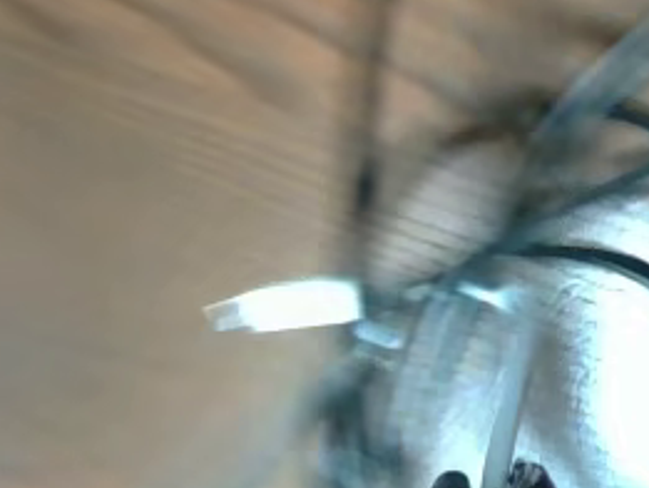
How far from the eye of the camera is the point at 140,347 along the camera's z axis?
0.29 metres

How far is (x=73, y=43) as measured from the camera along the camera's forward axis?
0.27 metres

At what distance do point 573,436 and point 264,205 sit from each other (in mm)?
108

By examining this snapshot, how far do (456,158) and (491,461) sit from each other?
84mm

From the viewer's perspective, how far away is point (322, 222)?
9.05 inches

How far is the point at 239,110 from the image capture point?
0.777 feet

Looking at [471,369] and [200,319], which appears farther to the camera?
[200,319]

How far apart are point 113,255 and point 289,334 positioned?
7.4 centimetres

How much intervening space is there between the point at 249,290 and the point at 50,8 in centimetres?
10.9

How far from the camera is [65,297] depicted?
309mm

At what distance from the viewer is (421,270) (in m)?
0.21

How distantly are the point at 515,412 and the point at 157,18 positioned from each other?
0.15 meters

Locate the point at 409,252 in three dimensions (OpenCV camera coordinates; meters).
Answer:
(0.023, 0.002, 0.215)

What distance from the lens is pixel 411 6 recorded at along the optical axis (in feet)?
0.64

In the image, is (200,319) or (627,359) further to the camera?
(200,319)

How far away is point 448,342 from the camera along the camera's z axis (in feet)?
0.70

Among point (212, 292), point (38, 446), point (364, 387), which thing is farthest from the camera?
point (38, 446)

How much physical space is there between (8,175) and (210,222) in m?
0.09

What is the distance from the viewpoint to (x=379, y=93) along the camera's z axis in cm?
20.8

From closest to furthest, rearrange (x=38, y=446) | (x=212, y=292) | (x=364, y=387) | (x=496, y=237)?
(x=496, y=237), (x=364, y=387), (x=212, y=292), (x=38, y=446)

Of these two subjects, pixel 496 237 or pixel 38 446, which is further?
pixel 38 446

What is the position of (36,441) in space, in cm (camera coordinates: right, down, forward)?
(-11.4, 8.0, 35.0)

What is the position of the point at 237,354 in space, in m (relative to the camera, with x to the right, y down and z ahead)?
(-0.026, 0.035, 0.265)
